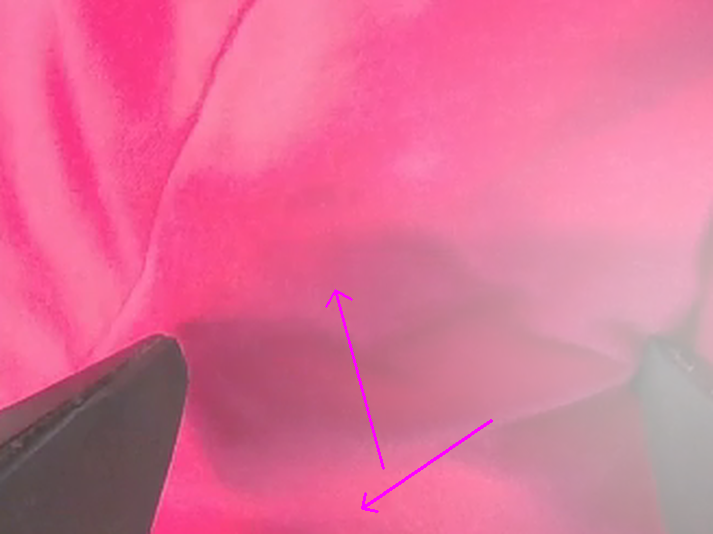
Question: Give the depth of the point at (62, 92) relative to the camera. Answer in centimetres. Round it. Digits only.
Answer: 15

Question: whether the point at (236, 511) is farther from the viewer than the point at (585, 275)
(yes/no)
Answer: Yes.

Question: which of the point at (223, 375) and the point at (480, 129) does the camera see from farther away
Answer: point at (223, 375)

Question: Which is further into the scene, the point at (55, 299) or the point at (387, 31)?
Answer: point at (55, 299)

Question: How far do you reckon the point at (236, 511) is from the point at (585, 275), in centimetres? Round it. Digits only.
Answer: 8

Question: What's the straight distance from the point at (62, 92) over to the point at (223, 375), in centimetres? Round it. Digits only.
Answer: 6

